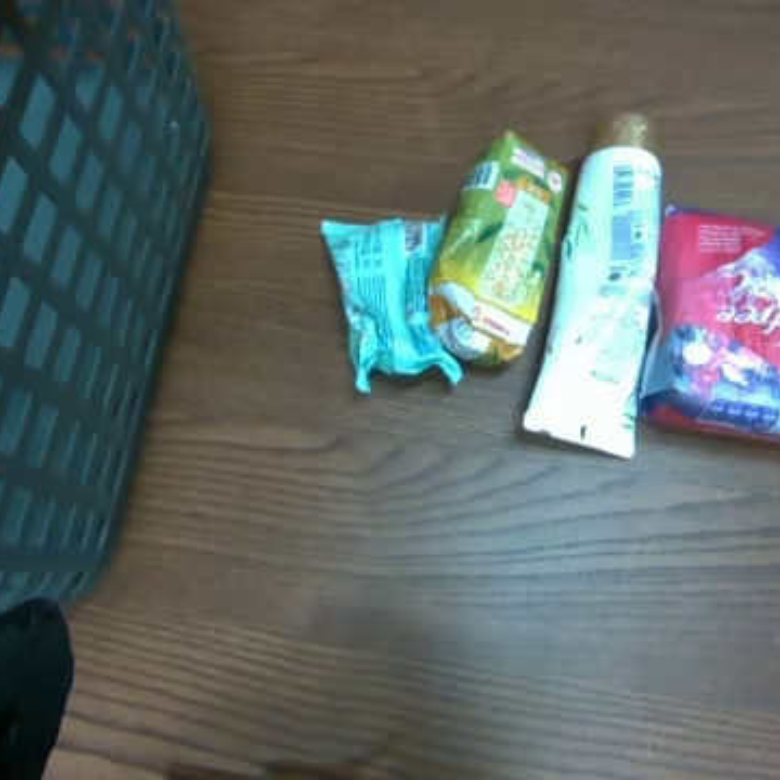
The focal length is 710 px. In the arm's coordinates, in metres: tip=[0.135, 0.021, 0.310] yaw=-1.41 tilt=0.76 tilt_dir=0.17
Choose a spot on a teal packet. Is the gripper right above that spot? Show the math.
Teal packet: pixel (382, 252)
Going straight down, the gripper lands at: (425, 621)
Gap right in the image ≈ -0.029 m
Gap up in the image ≈ 0.221 m
Image right, in the arm's axes = (cos(yaw), sin(yaw)) = (cos(-1.41), sin(-1.41)) = (0.160, -0.987)
Image up, in the arm's axes = (-sin(yaw), cos(yaw)) = (0.987, 0.160)
Move = gap right * image right + gap up * image up = -0.029 * (0.160, -0.987) + 0.221 * (0.987, 0.160) = (0.213, 0.064) m
New position = tip + move = (0.135, 0.021) + (0.213, 0.064) = (0.348, 0.085) m
Distance to move = sqrt(0.213^2 + 0.064^2) = 0.222 m
Lined up (within 0.02 m)? 0.222 >= 0.02, so no
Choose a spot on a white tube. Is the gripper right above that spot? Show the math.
White tube: pixel (583, 410)
Going straight down, the gripper lands at: (425, 621)
Gap right in the image ≈ 0.091 m
Gap up in the image ≈ 0.118 m
Image right, in the arm's axes = (cos(yaw), sin(yaw)) = (cos(-1.41), sin(-1.41)) = (0.160, -0.987)
Image up, in the arm's axes = (-sin(yaw), cos(yaw)) = (0.987, 0.160)
Move = gap right * image right + gap up * image up = 0.091 * (0.160, -0.987) + 0.118 * (0.987, 0.160) = (0.131, -0.071) m
New position = tip + move = (0.135, 0.021) + (0.131, -0.071) = (0.266, -0.050) m
Distance to move = sqrt(0.131^2 + (-0.071)^2) = 0.149 m
Lined up (within 0.02 m)? 0.149 >= 0.02, so no
